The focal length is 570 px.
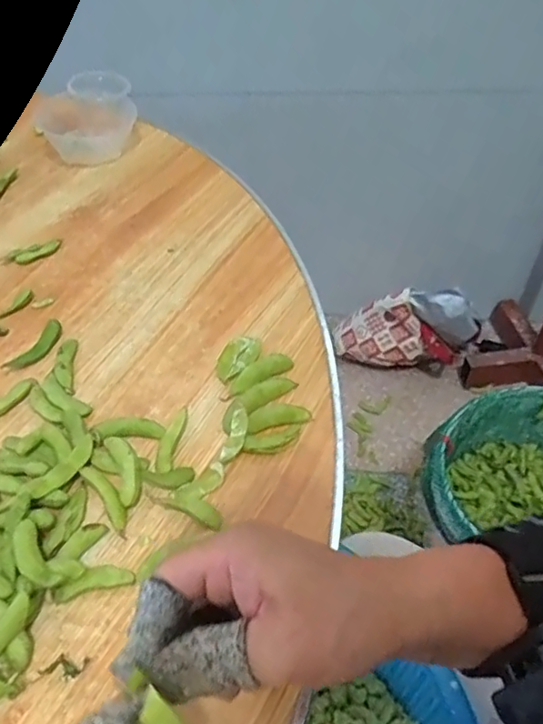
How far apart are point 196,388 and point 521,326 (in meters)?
1.191

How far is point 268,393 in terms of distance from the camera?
1.291 feet

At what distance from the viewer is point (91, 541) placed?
32.8 cm

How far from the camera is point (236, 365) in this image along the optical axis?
0.418 metres

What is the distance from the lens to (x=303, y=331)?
0.443 metres

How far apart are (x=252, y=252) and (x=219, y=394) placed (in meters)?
0.169

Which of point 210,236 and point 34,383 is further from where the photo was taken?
point 210,236

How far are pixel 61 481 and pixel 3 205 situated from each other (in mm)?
370

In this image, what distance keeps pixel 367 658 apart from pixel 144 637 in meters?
0.088

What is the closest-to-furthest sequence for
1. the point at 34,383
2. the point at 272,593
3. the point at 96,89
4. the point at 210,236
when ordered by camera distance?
the point at 272,593 → the point at 34,383 → the point at 210,236 → the point at 96,89

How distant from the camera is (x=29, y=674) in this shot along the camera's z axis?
0.942 feet

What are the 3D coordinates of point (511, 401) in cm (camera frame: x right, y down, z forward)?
(37.2, 6.2, 89.6)

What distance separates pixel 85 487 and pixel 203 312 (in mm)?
175

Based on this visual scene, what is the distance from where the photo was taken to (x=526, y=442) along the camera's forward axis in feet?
3.141

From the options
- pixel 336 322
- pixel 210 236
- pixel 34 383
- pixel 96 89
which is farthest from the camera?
pixel 336 322

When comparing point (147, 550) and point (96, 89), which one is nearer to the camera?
point (147, 550)

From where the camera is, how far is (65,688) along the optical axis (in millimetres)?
286

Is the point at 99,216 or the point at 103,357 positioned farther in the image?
the point at 99,216

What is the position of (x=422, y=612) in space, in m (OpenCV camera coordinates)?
(0.059, 0.099, 0.225)

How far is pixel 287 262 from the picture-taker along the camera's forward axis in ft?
1.647

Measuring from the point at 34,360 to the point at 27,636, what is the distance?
0.209 metres

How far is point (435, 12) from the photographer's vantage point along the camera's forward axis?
101.3cm

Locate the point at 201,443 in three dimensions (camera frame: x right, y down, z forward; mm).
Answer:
(-47, 54, 380)
